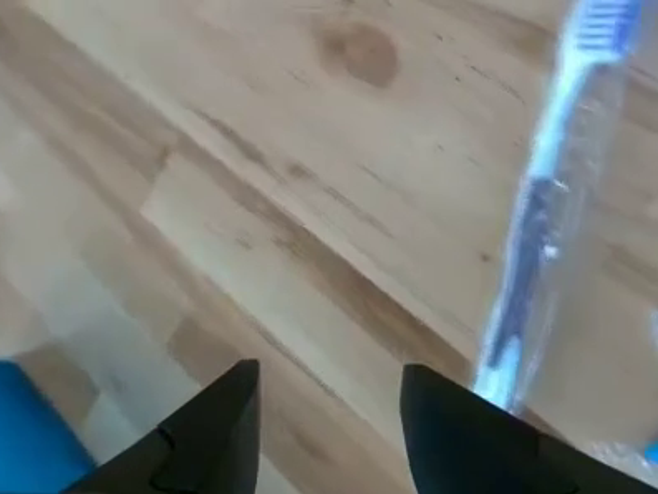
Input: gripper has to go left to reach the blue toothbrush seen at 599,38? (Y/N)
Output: N
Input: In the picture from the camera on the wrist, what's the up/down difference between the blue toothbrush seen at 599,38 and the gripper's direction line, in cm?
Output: 7.5 cm up
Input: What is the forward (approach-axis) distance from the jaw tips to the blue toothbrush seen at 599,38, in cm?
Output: 7.3 cm
